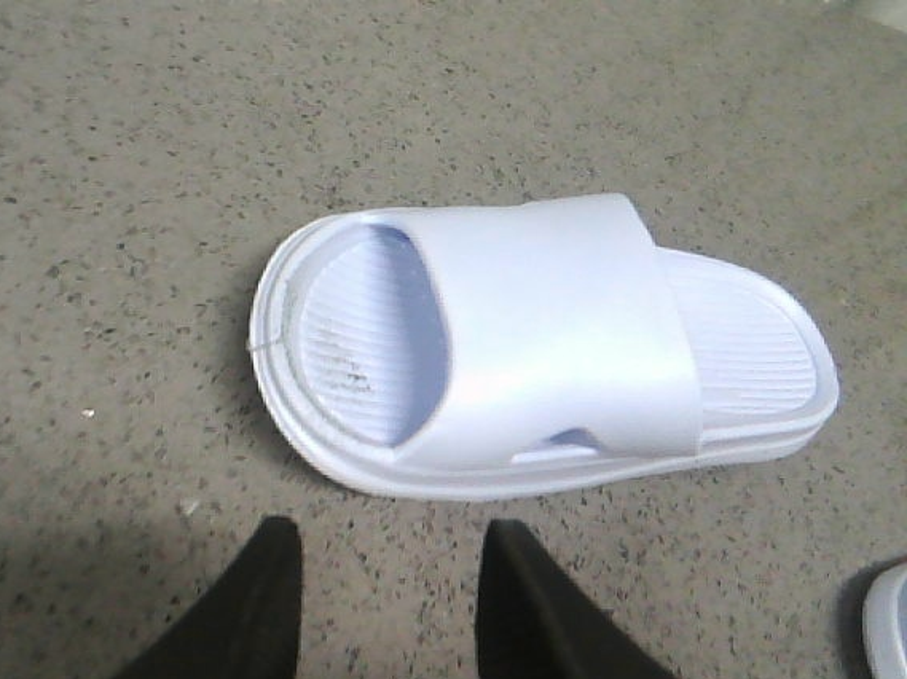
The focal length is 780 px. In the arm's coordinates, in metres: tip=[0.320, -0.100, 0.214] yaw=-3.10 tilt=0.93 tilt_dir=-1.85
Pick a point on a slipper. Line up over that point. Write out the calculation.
Slipper: pixel (448, 351)
Going straight down, the gripper lands at: (220, 660)
Error right in the picture ≈ 0.043 m
Error up in the picture ≈ 0.078 m
Picture right, in the arm's axes = (cos(yaw), sin(yaw)) = (cos(-3.10), sin(-3.10)) = (-0.999, -0.042)
Picture up, in the arm's axes = (-sin(yaw), cos(yaw)) = (0.042, -0.999)
Move = error right × picture right + error up × picture up = 0.043 × (-0.999, -0.042) + 0.078 × (0.042, -0.999) = (-0.040, -0.080) m
New position = tip + move = (0.320, -0.100) + (-0.040, -0.080) = (0.280, -0.180) m
Length of the move = √((-0.040)² + (-0.080)²) = 0.089 m
Lined up to begin with (within 0.02 m)? 0.089 ≥ 0.02, so no
